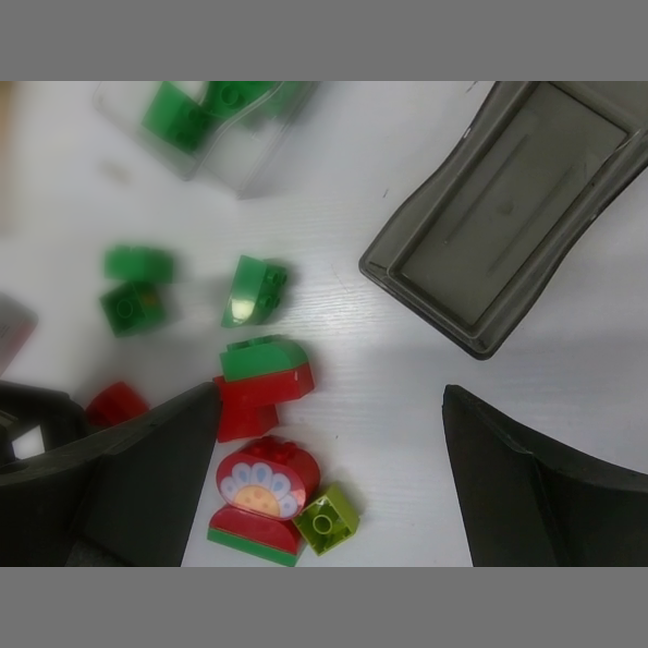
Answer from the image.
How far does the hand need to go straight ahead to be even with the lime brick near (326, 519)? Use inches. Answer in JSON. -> {"value_in": 0.4}
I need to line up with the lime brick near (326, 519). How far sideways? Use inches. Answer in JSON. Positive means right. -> {"right_in": -0.3}
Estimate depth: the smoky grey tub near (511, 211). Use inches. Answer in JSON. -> {"value_in": 10.1}
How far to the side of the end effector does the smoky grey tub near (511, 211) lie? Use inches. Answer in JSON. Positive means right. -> {"right_in": 4.1}
